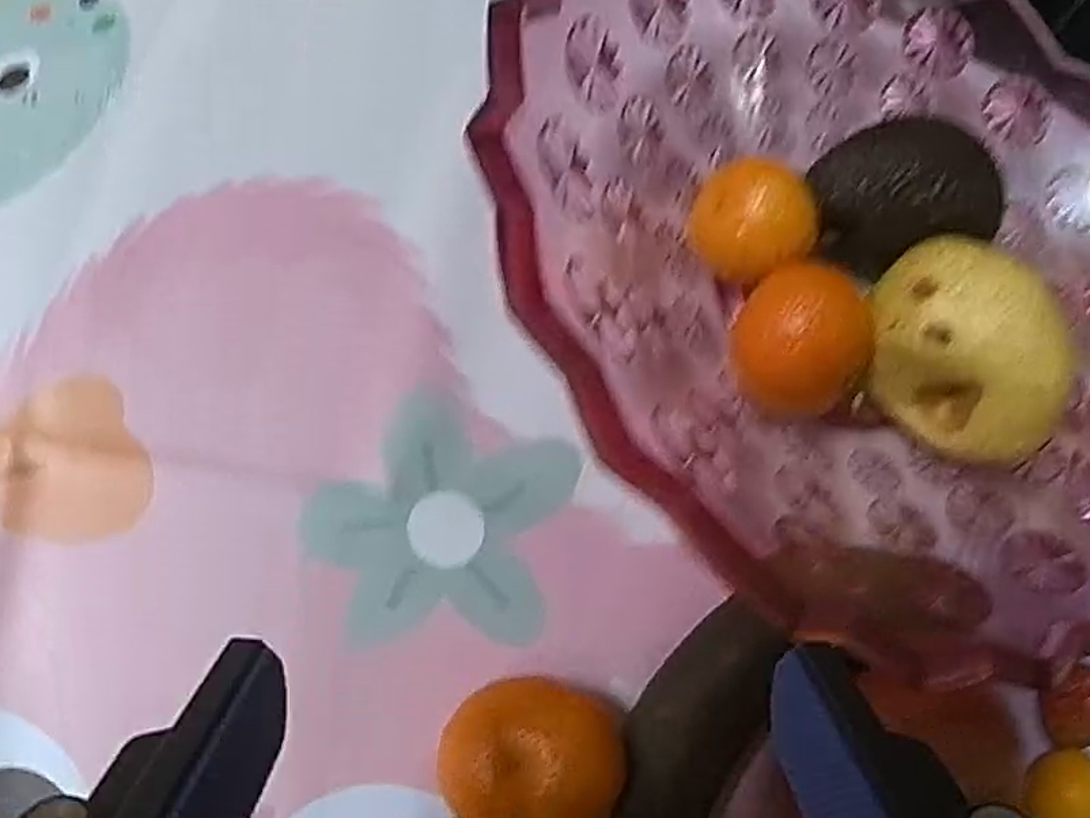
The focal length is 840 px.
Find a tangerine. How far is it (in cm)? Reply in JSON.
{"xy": [534, 762], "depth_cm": 18.4}
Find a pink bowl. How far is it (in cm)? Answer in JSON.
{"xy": [670, 38], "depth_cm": 25.4}
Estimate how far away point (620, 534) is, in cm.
23.9
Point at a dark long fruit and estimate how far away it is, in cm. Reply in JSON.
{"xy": [693, 731], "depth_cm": 20.2}
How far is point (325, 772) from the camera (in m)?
0.21
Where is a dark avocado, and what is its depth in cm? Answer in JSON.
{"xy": [912, 180], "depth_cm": 23.5}
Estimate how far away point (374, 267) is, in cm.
24.9
